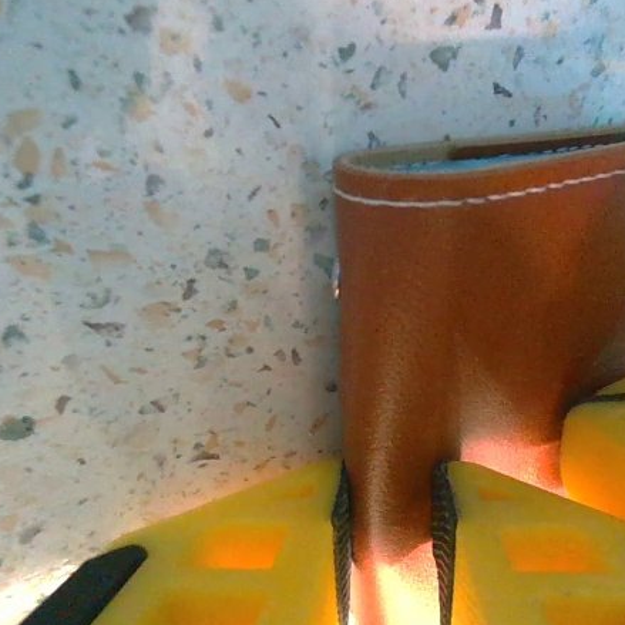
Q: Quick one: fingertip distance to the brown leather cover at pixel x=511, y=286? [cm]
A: I estimate 4 centimetres.
